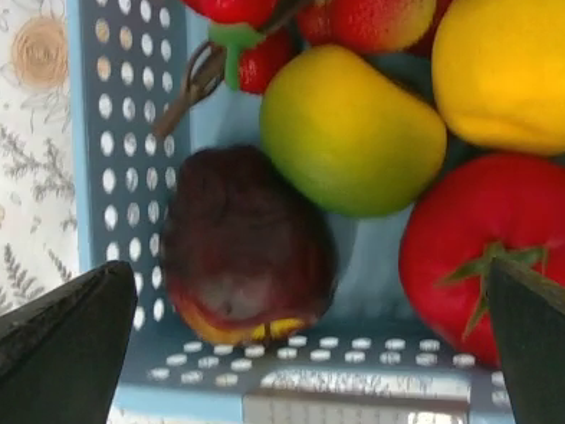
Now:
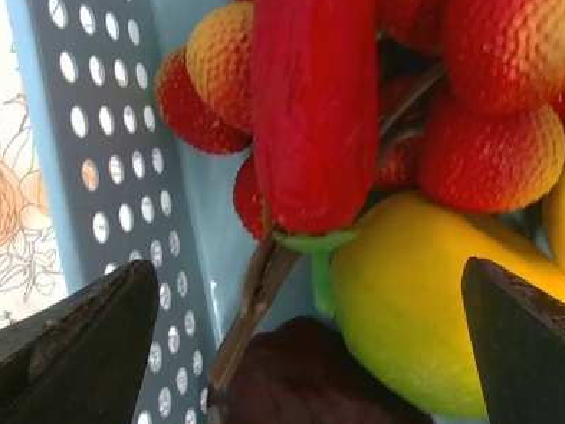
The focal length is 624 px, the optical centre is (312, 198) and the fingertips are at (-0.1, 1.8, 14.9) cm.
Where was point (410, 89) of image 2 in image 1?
out of view
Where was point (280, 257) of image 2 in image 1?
[213, 58]
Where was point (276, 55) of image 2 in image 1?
out of view
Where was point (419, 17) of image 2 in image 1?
out of view
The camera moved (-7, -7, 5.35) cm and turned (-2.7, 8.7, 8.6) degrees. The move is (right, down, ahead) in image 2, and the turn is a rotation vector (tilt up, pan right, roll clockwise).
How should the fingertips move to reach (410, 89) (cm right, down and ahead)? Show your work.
In image 1: out of view, so can't triangulate
Estimated depth ≈ 16.6 cm
Right of the camera = (x − centre x) × depth ÷ focal length = (410 − 312) × 16.6 ÷ 624 = 2.6 cm
Down from the camera = (y − centre y) × depth ÷ focal length = (89 − 198) × 16.6 ÷ 624 = -2.9 cm
From the fingertips = (right, down, depth) − fingertips = (2.6, -2.9, 16.6) − (-0.1, 1.8, 14.9) = (2.7, -4.7, 1.7) cm
Is that point where the fingertips would close? no
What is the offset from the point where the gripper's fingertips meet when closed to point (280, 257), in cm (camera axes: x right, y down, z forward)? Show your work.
In image 1: (213, 58)
Lens distortion: small
Without the rotation = (213, 58) rotated by (2.7, -8.7, -8.6) degrees = (88, 45)
Disparity in y = 45 − 257 = -212 px
Pixels from centre = 45 − 198 = -153 px
Depth = (focal length × move down − pixels from centre × move ahead) ÷ disparity = (624 × (-7) − (-153) × 5.35) ÷ (-212) = (-4368 − (-818.55)) ÷ (-212) = -3549.45 ÷ (-212) = 16.7 cm
Right of the camera = (x − centre x) × depth ÷ focal length = (280 − 312) × 16.7 ÷ 624 = -0.9 cm
Down from the camera = (y − centre y) × depth ÷ focal length = (257 − 198) × 16.7 ÷ 624 = 1.6 cm
From the fingertips = (right, down, depth) − fingertips = (-0.9, 1.6, 16.7) − (-0.1, 1.8, 14.9) = (-0.8, -0.2, 1.8) cm
Is that point where the fingertips would close? maybe
